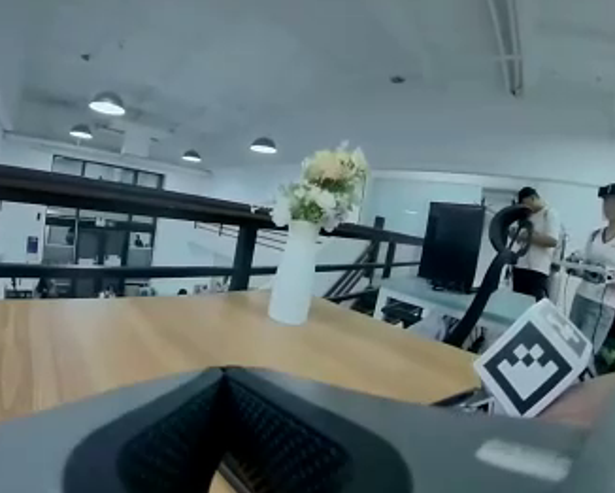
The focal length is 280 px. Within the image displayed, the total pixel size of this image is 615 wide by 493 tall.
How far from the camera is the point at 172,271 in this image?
0.792 metres

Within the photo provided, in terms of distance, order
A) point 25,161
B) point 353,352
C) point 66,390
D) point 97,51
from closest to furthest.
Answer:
point 66,390 → point 353,352 → point 97,51 → point 25,161

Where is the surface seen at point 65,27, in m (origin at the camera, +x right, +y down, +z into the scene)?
(-2.795, -2.800, 2.092)

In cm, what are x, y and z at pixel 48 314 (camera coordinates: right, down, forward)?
(-44.6, 13.3, 36.2)

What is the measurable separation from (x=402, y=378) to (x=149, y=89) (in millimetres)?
5218

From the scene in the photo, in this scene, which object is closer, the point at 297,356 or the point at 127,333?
the point at 127,333

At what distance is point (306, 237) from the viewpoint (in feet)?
2.145

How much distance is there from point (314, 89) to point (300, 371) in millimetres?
4686

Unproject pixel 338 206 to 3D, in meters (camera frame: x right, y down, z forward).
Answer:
(0.070, -0.087, 0.645)

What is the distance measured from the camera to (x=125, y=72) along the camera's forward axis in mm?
3312

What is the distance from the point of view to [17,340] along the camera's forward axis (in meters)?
0.262

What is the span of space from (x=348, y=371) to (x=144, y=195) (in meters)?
0.616

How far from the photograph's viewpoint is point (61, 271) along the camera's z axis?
20.46 inches

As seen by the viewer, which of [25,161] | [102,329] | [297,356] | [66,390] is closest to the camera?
[66,390]

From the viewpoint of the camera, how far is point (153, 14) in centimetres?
234.9

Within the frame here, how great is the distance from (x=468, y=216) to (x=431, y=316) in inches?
27.04

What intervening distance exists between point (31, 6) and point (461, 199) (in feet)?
22.474

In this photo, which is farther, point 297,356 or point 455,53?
point 455,53

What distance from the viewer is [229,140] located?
18.647ft

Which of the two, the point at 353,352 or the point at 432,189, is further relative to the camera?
the point at 432,189

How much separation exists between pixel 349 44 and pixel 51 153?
586.4 centimetres

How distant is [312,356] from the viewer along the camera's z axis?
20.61 inches

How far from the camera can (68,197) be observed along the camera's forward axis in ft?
1.599
